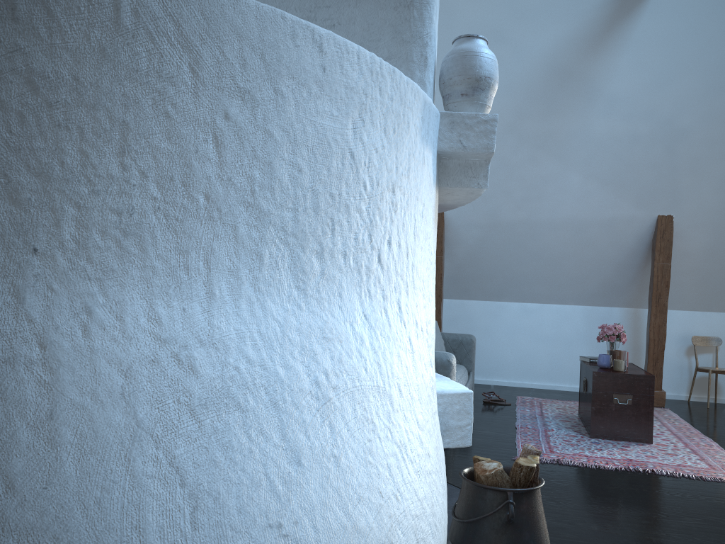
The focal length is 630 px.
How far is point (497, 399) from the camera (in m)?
5.860
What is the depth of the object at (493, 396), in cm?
606.6
